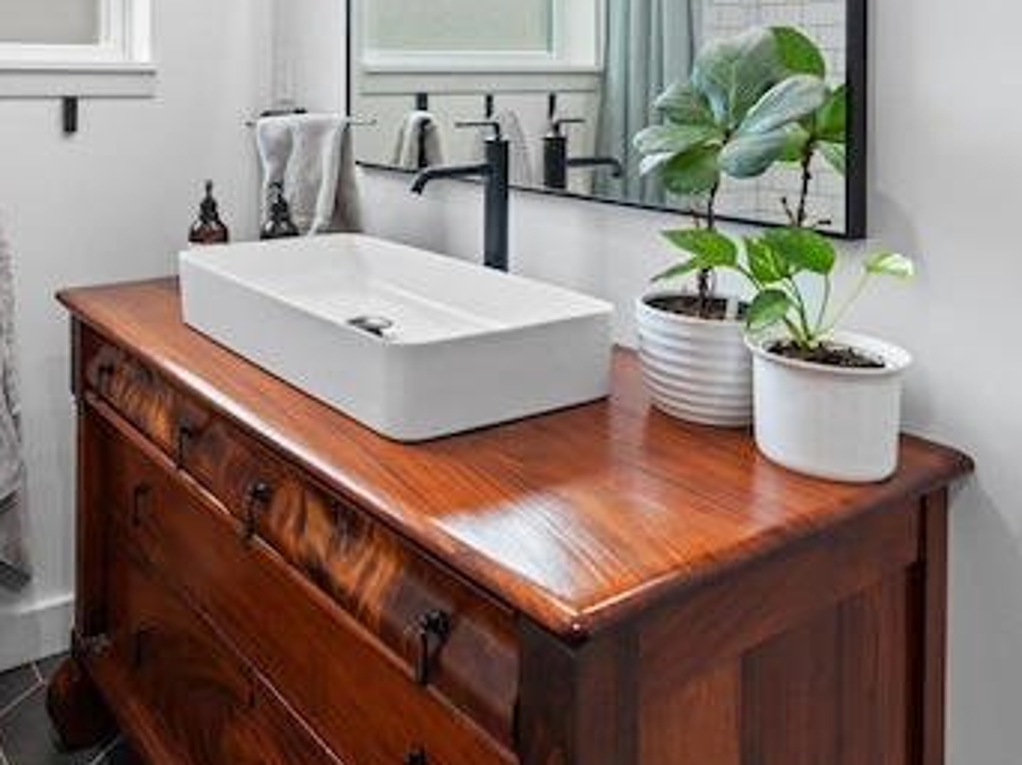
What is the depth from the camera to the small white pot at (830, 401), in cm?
111.4
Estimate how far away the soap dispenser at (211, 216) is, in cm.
226.2
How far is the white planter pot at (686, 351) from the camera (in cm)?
127.9
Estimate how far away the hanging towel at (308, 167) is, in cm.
209.8
